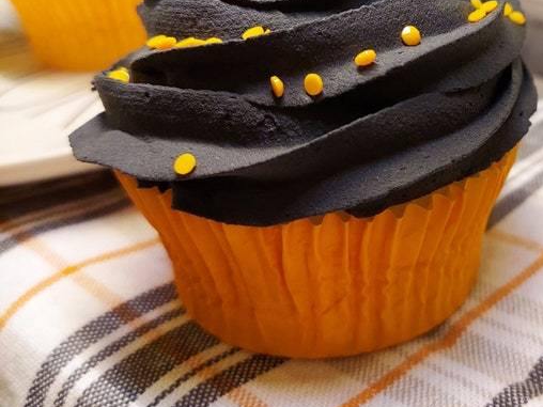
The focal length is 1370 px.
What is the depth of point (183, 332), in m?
0.254
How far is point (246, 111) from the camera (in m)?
0.229
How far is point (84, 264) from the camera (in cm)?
27.3
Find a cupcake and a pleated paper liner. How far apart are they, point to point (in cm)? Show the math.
Cupcake: at (319, 124), depth ≈ 23.1 cm
Pleated paper liner: at (328, 270), depth ≈ 23.8 cm
Offset across the image ≈ 2.6 cm
Depth offset = 23.8 - 23.1 = 0.7 cm
Straight-line distance = sqrt(offset across the image^2 + depth offset^2) = sqrt(2.6^2 + 0.7^2) = 2.7 cm
